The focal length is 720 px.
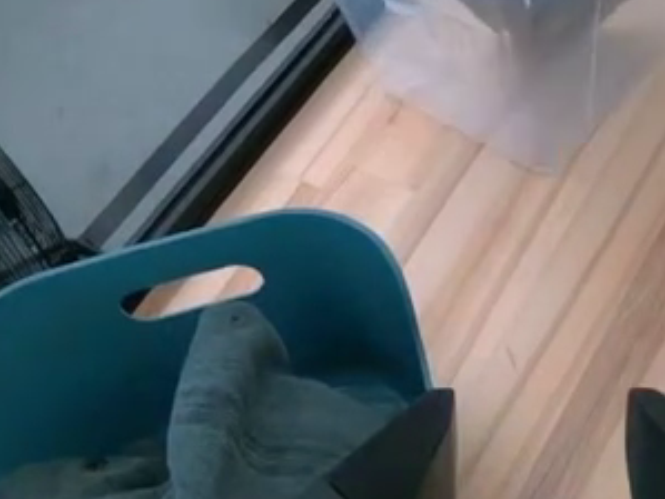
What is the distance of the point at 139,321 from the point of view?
327 mm

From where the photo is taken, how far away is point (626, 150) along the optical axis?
0.39 meters

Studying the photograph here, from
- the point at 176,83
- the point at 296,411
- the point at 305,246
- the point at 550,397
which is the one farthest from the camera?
the point at 176,83

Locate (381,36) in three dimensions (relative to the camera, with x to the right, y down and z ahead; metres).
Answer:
(0.029, -0.119, 0.415)

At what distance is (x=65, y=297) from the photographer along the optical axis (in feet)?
1.03

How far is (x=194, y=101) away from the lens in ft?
6.67

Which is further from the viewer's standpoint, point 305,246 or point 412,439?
point 305,246

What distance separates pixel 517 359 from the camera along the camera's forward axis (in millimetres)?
346

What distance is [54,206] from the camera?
1.96 m

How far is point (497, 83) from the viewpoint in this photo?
0.36m

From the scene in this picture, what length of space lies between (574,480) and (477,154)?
0.20 meters

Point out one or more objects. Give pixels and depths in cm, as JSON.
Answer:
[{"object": "teal basket", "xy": [141, 373], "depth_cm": 34.0}]

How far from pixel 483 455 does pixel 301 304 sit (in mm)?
111

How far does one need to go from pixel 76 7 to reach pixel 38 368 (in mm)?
2356

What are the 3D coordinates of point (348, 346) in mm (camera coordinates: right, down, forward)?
(8, 43, 324)

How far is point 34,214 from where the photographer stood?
134.5 cm

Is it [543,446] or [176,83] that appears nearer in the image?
[543,446]
